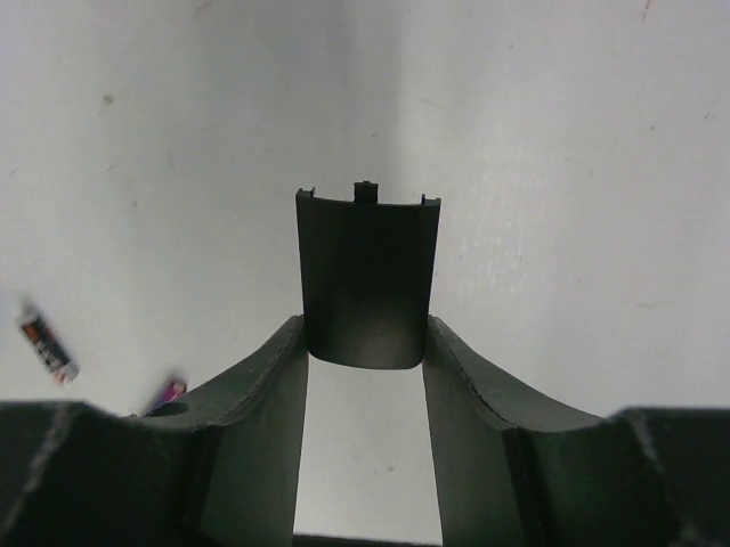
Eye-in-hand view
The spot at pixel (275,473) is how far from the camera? about 9.6 centimetres
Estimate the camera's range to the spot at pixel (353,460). about 25.4 centimetres
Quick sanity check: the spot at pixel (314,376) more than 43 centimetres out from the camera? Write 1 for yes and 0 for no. 0
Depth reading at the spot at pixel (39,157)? about 20.8 centimetres
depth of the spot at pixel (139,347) about 23.8 centimetres
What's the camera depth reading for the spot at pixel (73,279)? about 22.8 centimetres
